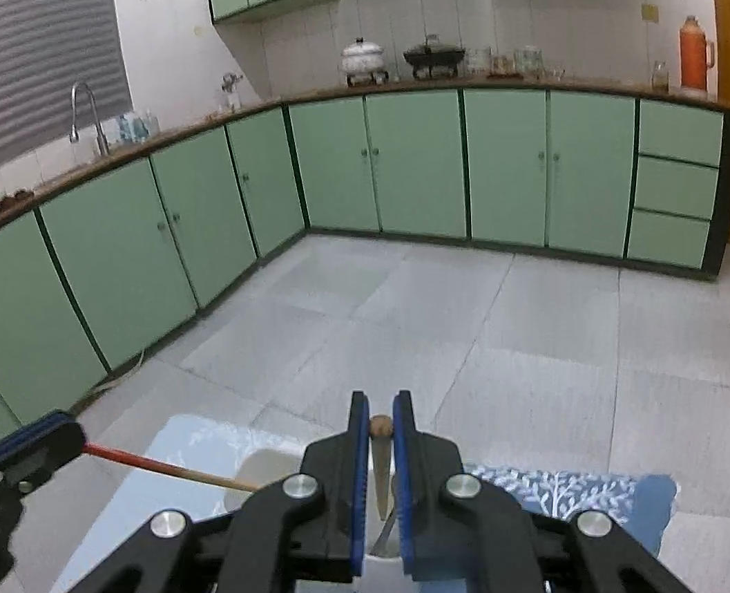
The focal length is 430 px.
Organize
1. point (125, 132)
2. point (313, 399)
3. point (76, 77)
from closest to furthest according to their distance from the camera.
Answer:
point (313, 399)
point (76, 77)
point (125, 132)

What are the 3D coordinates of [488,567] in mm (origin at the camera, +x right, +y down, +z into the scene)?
(19, 43, 55)

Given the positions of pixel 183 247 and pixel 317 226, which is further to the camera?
pixel 317 226

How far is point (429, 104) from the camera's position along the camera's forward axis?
5.525 ft

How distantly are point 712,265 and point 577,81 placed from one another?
0.977 m

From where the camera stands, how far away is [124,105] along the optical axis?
173.8 cm

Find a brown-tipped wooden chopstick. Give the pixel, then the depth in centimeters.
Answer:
(380, 428), 12.1 centimeters

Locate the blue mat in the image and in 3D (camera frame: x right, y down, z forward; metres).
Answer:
[586, 489], at (0.222, 0.195, 0.352)

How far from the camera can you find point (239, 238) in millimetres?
1915

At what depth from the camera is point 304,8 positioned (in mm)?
2166

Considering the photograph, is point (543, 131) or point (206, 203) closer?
point (543, 131)

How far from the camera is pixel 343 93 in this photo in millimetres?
1843

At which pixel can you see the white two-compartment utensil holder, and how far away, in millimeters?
(258, 465), 310 millimeters

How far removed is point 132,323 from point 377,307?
0.972 m

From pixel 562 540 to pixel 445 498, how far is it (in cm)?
2.5

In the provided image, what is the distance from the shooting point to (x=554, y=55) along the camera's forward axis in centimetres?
171.7

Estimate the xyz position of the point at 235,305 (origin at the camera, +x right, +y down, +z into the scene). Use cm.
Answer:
(-57.6, 3.7, 182.9)

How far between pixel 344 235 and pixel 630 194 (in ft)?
4.821

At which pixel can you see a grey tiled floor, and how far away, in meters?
(517, 334), 1.379 meters

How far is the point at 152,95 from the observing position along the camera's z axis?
186.8cm

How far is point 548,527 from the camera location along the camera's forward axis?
0.069m
